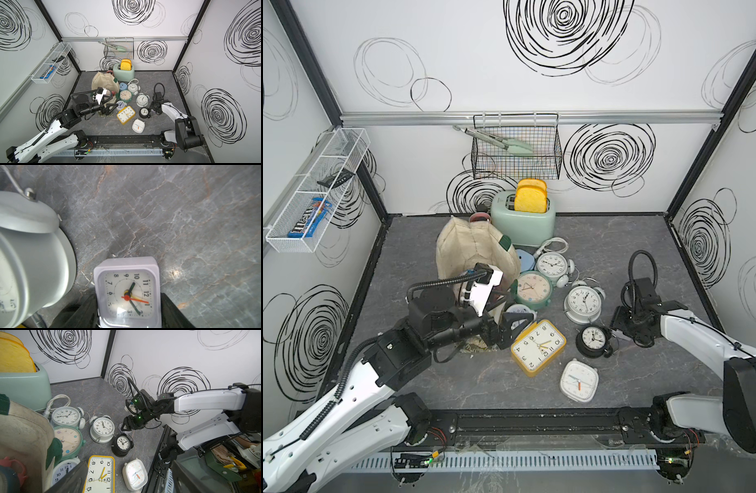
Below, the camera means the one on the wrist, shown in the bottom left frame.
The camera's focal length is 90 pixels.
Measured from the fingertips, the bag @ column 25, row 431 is 28.1 cm away.
